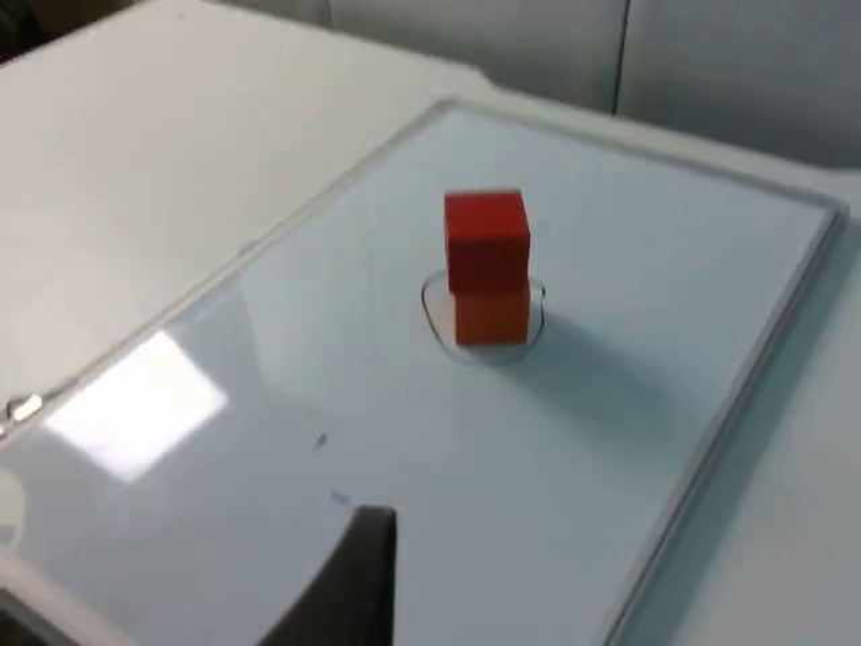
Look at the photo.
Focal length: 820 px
- Does the red-orange cube at pixel (486, 222) stretch wider than 10 cm?
[A] Yes [B] No
- B
